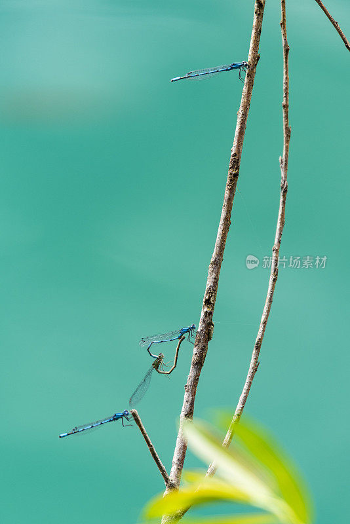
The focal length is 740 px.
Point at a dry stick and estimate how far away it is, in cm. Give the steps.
Pixel: (151, 448)
Opposite edges: (132, 409), (170, 486)
Size in pixels = √((170 - 132)² + (486 - 409)²) = 86 px
Real size ≈ 3.6 cm
Distance = focal length · real size / size in pixels = 740 · 3.6 / 86 = 31.0 cm
